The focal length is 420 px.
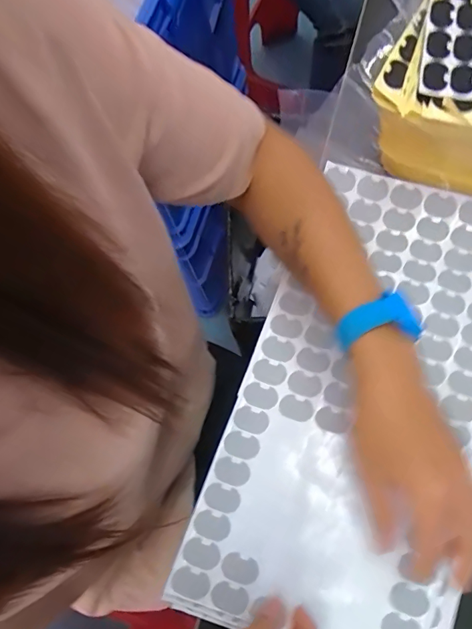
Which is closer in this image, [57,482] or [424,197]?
[57,482]

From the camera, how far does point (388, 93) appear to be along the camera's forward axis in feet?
1.229

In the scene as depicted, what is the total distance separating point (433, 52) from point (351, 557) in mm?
409

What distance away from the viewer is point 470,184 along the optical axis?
14.81 inches

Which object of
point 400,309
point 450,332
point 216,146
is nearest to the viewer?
point 400,309

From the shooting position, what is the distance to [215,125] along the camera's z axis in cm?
29.6

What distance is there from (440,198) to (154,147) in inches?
9.99

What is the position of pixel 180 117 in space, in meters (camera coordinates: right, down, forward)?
(-0.027, -0.110, 0.286)

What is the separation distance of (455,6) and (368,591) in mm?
478

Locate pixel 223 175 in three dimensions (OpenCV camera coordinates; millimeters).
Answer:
(-4, -86, 305)

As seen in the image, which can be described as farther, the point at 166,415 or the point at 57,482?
the point at 166,415

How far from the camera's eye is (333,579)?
277 millimetres

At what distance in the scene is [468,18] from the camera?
36.7 centimetres

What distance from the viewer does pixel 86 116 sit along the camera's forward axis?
0.244m

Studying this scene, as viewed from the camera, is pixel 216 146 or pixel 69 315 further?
pixel 216 146

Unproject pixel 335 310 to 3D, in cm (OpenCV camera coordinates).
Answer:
(7.1, 0.0, 28.6)

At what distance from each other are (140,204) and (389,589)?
31.7 centimetres

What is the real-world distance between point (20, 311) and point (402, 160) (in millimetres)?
336

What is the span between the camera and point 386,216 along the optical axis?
40.0 cm

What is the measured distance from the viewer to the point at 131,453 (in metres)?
0.279

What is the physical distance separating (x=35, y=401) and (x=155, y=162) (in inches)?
6.12

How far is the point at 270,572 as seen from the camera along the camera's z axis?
288 millimetres

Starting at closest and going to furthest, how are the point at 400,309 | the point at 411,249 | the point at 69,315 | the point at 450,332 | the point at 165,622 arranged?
the point at 69,315
the point at 400,309
the point at 450,332
the point at 411,249
the point at 165,622
